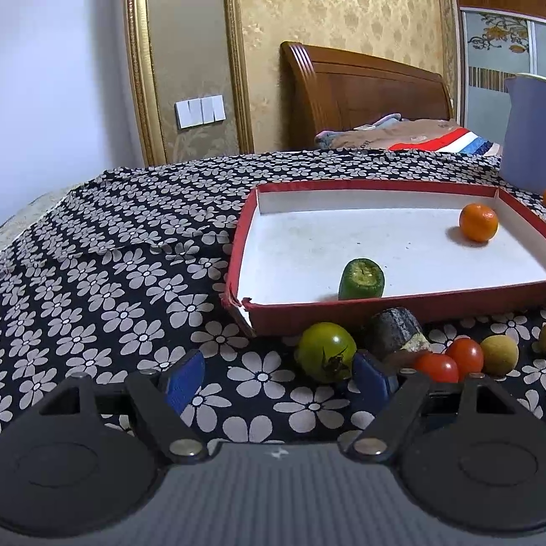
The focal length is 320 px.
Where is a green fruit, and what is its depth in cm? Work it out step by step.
Location: (362, 279)
Edges: (341, 279), (384, 279)
Size in pixels = 384 − 341 = 43 px
Physical size ≈ 2.9 cm
Distance from the camera = focal length × physical size ÷ size in pixels = 320 × 2.9 ÷ 43 = 21.6 cm
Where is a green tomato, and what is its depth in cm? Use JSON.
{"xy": [327, 352], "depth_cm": 15.8}
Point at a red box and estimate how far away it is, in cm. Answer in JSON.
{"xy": [409, 303], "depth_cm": 17.9}
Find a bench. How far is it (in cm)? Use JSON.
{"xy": [72, 261], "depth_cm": 30.7}
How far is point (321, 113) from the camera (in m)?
1.137
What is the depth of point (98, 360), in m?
0.186
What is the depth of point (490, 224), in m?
0.261
